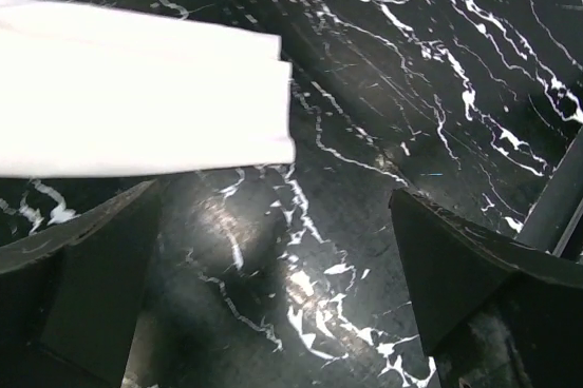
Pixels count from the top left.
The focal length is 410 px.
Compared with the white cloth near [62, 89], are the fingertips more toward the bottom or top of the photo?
The fingertips are nearer the bottom of the photo than the white cloth near [62, 89].
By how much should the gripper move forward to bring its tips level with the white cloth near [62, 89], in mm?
68 mm or so.
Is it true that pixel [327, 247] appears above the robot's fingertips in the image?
No.
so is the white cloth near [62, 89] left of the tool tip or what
yes
